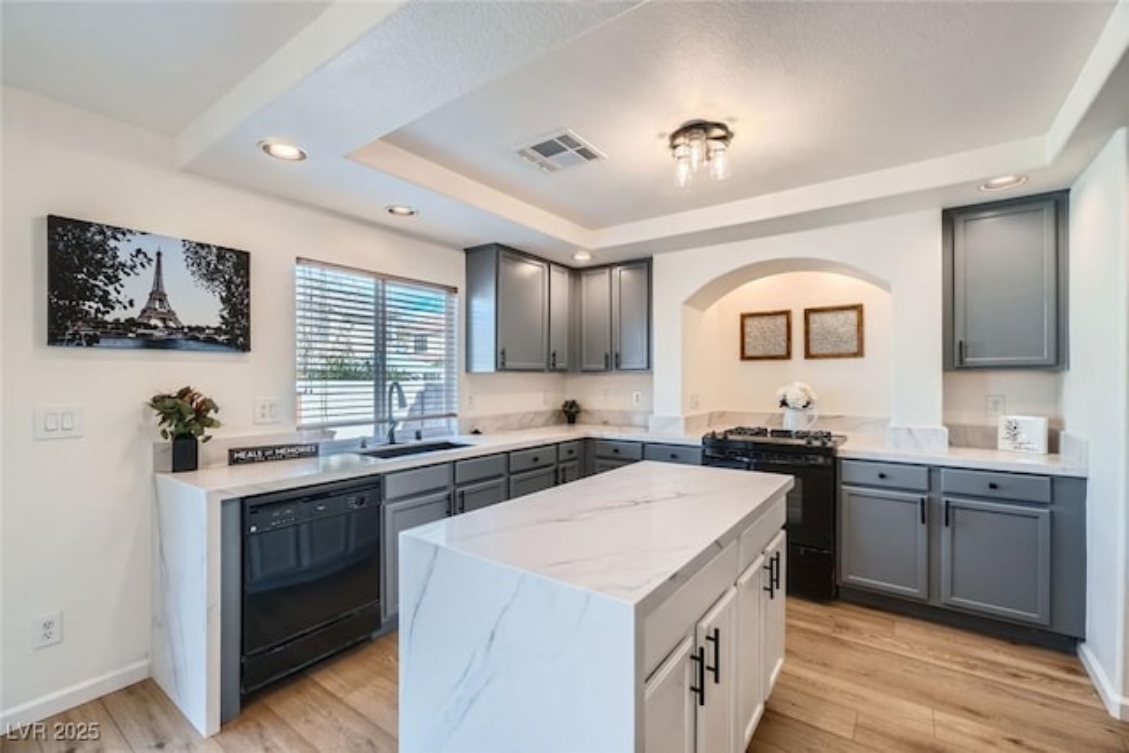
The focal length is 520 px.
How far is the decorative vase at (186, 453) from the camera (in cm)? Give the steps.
Endpoints: (184, 435), (184, 472)
Actual size ≈ 16.8 cm
Size in pixels = 472 − 435 = 37 px
Depth = focal length × actual size ÷ size in pixels = 520 × 16.8 ÷ 37 = 236.1 cm
